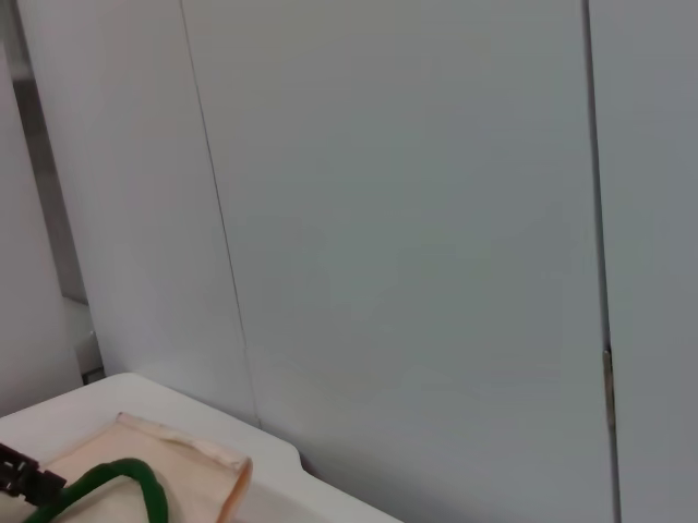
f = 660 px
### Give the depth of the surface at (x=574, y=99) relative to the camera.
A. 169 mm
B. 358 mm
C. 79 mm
B. 358 mm

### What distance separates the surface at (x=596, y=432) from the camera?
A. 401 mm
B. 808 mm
A. 401 mm

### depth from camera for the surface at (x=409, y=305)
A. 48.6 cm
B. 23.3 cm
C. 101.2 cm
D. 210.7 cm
A. 48.6 cm

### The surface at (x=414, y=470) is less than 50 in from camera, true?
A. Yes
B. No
A. Yes

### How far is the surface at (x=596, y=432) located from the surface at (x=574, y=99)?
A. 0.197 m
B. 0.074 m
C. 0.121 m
A. 0.197 m

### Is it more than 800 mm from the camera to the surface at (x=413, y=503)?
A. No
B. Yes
A. No

